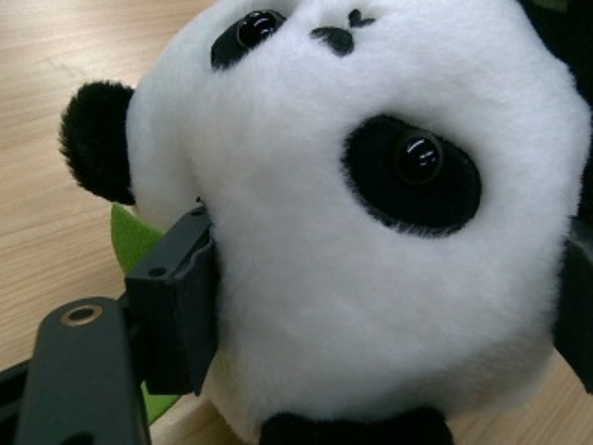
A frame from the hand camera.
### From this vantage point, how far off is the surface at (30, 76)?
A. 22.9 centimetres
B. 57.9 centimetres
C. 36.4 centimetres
A

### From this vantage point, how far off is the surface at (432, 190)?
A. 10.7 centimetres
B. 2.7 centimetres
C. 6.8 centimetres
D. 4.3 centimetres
C

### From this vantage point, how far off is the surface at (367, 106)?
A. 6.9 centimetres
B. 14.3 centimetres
A

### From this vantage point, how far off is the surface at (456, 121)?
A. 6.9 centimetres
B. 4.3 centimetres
A

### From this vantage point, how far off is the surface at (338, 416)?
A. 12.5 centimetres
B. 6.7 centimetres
B

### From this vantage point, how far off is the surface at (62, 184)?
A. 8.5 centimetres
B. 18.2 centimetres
B

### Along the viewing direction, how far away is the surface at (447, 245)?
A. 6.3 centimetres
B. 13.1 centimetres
A

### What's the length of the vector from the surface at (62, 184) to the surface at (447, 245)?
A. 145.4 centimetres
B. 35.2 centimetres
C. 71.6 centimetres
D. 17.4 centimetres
D

